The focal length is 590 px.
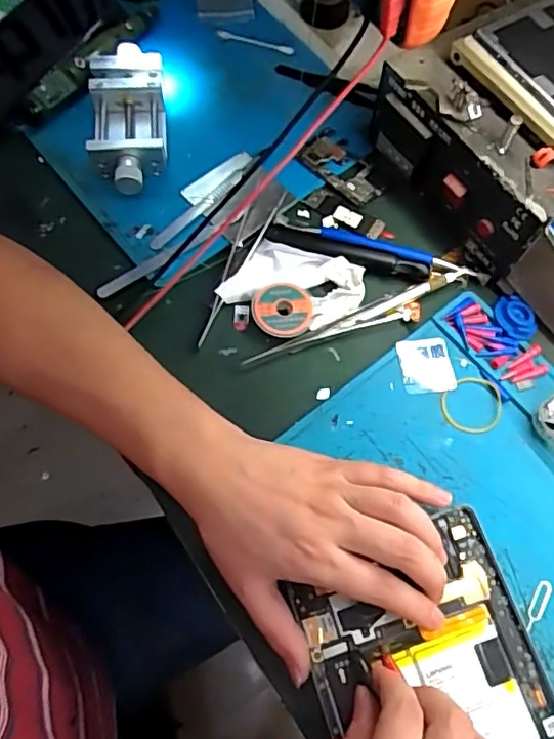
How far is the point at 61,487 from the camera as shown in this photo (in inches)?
44.96

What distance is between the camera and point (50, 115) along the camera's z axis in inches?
19.28

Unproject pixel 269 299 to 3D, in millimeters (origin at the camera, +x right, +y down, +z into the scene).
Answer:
(-5, -50, 426)

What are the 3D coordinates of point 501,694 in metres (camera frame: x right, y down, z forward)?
(0.128, 0.186, 0.330)

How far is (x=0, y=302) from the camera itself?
0.368m

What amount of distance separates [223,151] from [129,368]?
0.741 feet

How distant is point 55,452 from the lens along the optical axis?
3.806ft

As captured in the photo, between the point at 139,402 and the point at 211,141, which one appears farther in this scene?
the point at 211,141

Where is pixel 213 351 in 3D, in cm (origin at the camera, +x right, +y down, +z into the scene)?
(-4.5, -1.3, 42.2)

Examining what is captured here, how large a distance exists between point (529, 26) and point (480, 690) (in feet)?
1.417

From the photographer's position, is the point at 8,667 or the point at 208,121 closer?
the point at 8,667

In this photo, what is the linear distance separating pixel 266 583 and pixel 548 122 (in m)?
0.336

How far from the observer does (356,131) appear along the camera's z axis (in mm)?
500

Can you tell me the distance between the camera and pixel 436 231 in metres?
0.461

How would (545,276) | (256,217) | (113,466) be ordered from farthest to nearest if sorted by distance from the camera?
(113,466) > (256,217) > (545,276)

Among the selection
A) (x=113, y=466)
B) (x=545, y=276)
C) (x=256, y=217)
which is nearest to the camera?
(x=545, y=276)

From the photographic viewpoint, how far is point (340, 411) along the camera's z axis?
402mm

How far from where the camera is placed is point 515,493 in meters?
0.382

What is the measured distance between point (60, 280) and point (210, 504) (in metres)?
0.182

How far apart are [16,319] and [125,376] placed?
0.075 meters

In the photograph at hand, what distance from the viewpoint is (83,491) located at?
114.4 cm

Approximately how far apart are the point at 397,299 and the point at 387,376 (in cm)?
6.2

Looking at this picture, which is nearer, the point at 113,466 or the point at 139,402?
the point at 139,402
